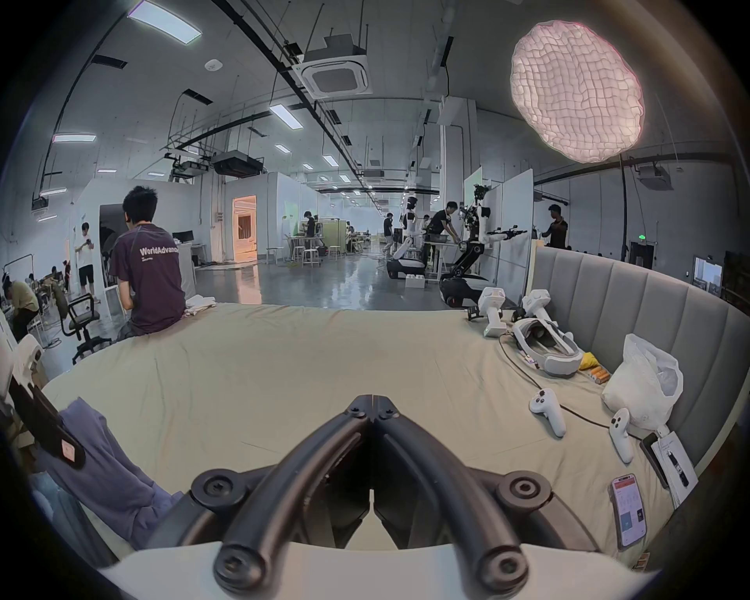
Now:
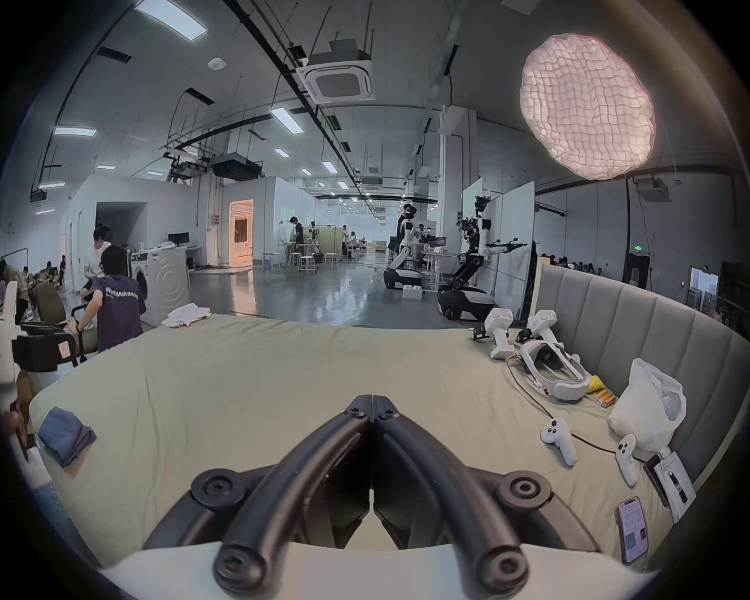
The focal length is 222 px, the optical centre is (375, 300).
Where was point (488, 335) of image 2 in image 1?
[482, 315]
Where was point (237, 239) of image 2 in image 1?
[241, 235]
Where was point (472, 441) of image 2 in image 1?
[459, 408]
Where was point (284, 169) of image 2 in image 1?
[286, 164]
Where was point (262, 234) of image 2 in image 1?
[266, 229]
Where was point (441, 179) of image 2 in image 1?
[443, 170]
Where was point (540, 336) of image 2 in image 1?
[534, 315]
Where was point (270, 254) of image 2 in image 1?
[274, 249]
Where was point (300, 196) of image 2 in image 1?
[302, 191]
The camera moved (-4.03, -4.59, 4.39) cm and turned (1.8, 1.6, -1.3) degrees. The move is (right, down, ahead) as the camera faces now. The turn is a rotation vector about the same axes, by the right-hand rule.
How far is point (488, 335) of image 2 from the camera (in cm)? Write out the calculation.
Same point in image 1: (482, 315)
Lens distortion: too large to triangulate
Depth by eye ≈ 84.3 cm
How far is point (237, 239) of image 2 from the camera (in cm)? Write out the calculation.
Same point in image 1: (241, 235)
Lens distortion: too large to triangulate
Depth by eye ≈ 642.0 cm
